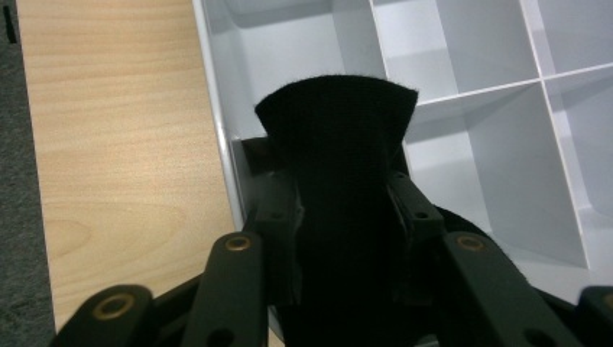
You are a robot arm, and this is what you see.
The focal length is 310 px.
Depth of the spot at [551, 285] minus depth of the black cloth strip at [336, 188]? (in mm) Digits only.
27
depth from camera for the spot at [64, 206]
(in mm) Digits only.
161
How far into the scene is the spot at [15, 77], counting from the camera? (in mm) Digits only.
792
